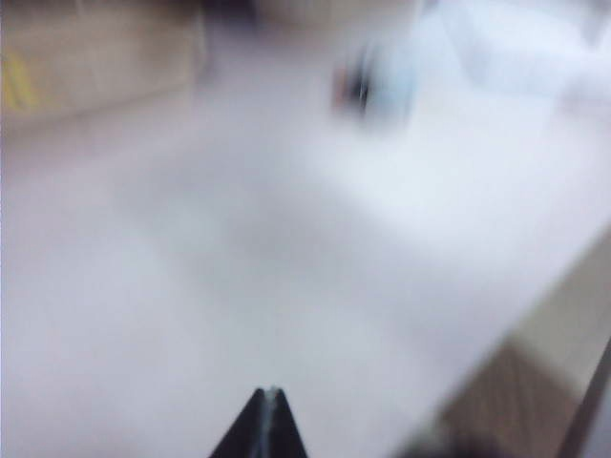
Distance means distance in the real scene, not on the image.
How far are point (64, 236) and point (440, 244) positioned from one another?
0.176 metres

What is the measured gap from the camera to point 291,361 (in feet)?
0.550

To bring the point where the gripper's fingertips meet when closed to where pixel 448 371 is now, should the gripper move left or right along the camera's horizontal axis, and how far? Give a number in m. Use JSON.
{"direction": "right", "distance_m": 0.062}

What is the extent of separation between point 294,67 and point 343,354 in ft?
0.721

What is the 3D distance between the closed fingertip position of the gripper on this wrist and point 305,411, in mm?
67

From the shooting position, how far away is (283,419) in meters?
0.084

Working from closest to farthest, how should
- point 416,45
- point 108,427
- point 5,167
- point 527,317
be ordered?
point 108,427
point 527,317
point 5,167
point 416,45

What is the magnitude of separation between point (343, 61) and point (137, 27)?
0.485 ft

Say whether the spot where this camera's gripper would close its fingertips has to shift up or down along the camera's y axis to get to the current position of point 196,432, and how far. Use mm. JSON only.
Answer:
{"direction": "down", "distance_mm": 31}

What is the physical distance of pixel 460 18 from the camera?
1.285 ft

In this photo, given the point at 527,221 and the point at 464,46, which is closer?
the point at 527,221

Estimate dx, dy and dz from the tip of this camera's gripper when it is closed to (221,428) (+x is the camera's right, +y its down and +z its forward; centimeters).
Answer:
(-2.3, 3.0, 5.5)

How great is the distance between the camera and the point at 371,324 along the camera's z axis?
0.181m

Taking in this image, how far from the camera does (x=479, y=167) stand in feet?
0.840

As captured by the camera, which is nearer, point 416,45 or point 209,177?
point 209,177

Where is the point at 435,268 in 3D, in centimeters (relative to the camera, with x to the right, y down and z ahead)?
(5.7, 1.8, 20.3)

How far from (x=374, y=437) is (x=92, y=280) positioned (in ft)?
0.424

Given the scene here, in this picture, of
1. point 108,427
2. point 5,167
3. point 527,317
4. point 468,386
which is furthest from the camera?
point 5,167

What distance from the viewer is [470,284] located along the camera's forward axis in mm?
199

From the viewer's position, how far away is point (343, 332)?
17.7cm

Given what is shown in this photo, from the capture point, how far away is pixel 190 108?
27.0 cm

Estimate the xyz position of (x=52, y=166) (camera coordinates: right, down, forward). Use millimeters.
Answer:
(-135, -33, 225)

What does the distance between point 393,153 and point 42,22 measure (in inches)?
9.33

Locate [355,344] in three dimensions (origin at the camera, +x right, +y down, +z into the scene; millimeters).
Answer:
(17, 46, 174)

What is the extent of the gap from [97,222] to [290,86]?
0.515 feet

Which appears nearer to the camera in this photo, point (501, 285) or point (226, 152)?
point (501, 285)

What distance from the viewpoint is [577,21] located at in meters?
0.410
